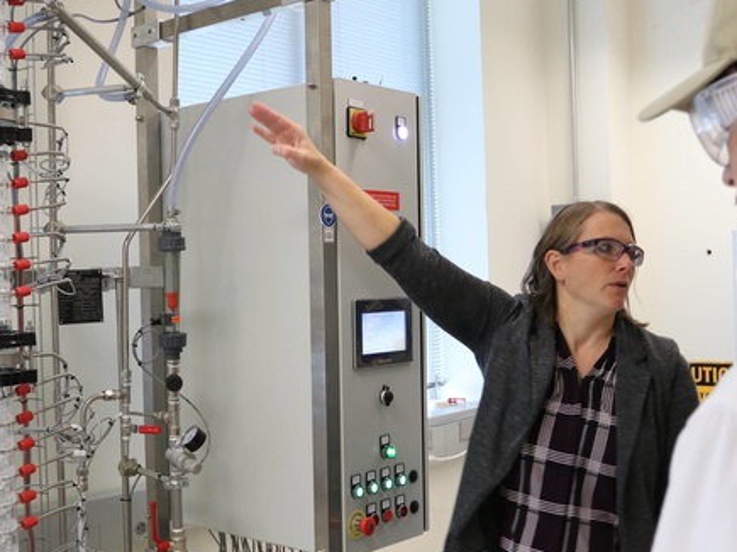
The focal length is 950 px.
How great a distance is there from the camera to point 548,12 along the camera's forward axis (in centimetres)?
475

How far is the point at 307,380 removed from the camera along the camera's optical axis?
85.9 inches

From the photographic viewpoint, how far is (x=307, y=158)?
195 cm

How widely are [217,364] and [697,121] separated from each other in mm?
1670

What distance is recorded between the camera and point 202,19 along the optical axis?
2.37 meters

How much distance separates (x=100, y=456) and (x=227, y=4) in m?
1.23

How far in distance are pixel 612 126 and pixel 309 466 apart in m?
3.08

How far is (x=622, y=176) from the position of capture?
4763mm

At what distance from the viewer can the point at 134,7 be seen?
258cm

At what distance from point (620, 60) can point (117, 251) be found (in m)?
3.07

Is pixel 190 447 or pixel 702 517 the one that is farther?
pixel 190 447

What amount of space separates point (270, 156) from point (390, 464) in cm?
80

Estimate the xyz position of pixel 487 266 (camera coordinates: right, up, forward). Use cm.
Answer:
(52, 4, 422)

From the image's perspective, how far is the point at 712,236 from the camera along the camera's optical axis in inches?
183

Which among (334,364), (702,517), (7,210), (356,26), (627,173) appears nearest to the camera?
(702,517)

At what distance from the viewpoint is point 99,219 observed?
2617 mm

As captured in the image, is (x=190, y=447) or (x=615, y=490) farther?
(x=190, y=447)

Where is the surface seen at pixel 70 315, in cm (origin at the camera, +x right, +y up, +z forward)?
(-68, -9, 215)

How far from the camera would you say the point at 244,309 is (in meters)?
2.30

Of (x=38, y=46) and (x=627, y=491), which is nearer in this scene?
(x=627, y=491)

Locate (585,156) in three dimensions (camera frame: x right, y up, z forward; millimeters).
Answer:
(1066, 585, 4729)

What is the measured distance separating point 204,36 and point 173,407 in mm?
1583

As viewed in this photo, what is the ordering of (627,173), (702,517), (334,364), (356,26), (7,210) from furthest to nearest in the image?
1. (627,173)
2. (356,26)
3. (334,364)
4. (7,210)
5. (702,517)
